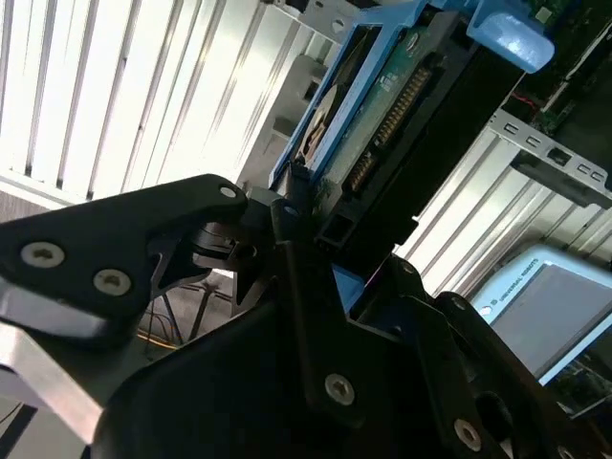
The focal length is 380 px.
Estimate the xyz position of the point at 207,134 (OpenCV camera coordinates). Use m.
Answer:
(-0.119, -0.115, 0.468)

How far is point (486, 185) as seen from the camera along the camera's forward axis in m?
0.502

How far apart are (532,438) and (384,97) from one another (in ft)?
0.313

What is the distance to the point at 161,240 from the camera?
3.51 inches

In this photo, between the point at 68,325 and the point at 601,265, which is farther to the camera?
the point at 601,265

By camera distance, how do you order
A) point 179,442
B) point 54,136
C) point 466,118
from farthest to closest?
point 54,136
point 466,118
point 179,442

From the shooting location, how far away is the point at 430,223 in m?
0.530

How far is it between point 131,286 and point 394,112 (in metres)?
0.080

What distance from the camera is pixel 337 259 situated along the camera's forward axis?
0.121 m

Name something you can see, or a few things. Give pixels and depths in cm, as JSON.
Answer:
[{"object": "disk", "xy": [383, 104], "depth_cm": 11.3}]

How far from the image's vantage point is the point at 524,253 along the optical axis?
52.0 cm

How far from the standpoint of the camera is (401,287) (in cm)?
11.4

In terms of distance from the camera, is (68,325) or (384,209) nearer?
(68,325)

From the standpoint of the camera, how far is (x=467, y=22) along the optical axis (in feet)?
0.307

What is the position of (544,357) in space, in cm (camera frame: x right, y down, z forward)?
(41.3, 22.2, 64.5)

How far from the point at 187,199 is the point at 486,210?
0.508m

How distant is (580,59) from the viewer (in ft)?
1.128

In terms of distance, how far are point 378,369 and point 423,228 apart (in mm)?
480
